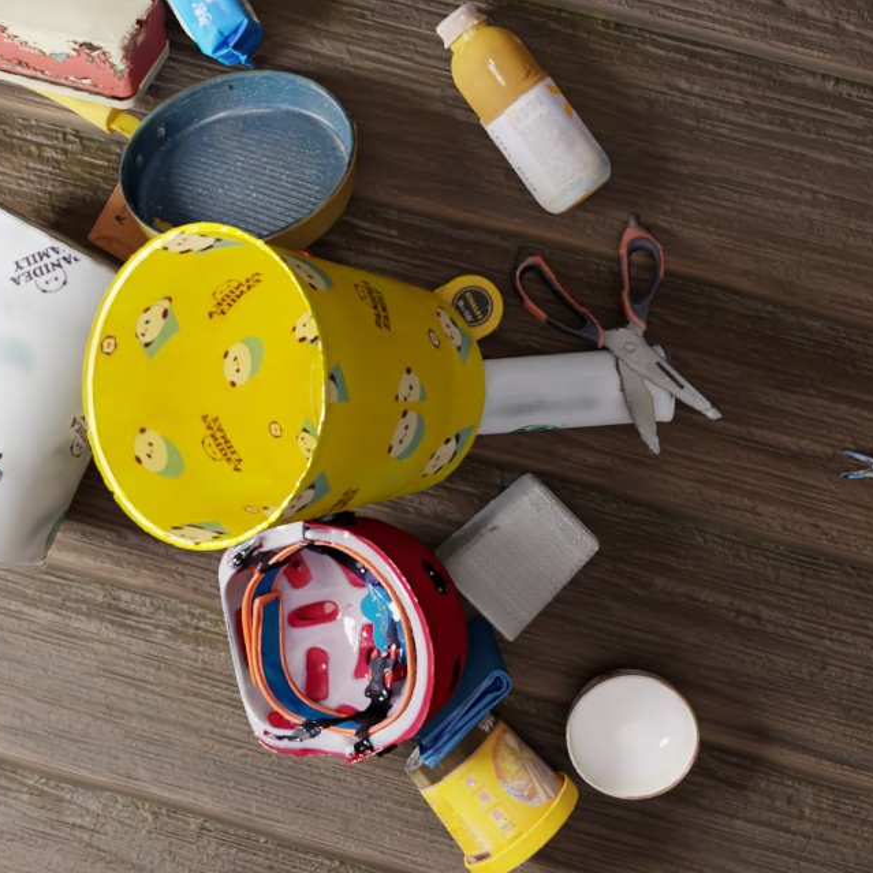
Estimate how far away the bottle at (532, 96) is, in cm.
105.3
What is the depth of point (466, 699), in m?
1.066
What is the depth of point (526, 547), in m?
1.046
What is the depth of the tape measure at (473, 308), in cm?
109.7
